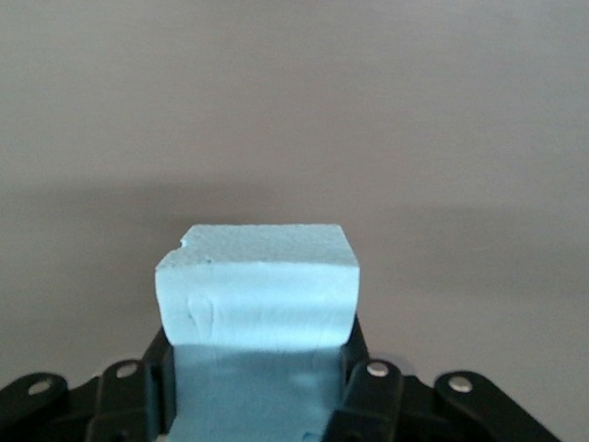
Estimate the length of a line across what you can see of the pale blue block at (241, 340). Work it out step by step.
Physical size ≈ 5.4 cm
Edge pixels: (170, 341), (345, 339)
Apparent size = √((345 − 170)² + (341 − 339)²) = 175 px
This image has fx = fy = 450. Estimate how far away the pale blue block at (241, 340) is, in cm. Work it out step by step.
Distance = focal length × physical size / apparent size = 450 × 5.4 / 175 = 13.9 cm
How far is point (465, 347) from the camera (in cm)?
35.4
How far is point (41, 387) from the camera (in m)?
0.110
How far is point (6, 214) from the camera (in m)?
0.352
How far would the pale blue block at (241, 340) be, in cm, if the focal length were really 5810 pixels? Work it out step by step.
Distance = focal length × physical size / apparent size = 5810 × 5.4 / 175 = 179.3 cm
